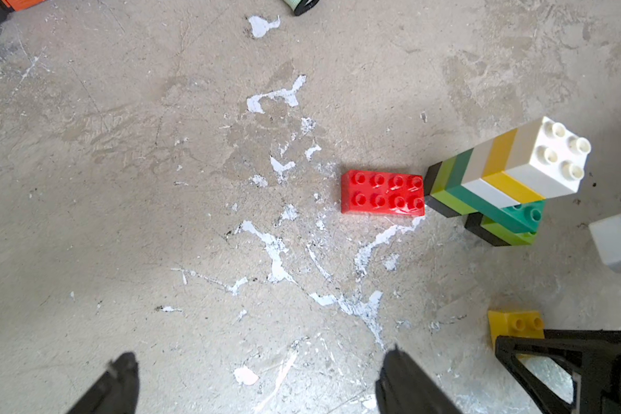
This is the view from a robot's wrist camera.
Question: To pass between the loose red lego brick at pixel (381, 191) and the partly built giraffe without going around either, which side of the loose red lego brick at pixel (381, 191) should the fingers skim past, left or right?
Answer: right

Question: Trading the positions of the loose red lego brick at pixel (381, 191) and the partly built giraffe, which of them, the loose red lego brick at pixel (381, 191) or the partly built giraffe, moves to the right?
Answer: the loose red lego brick

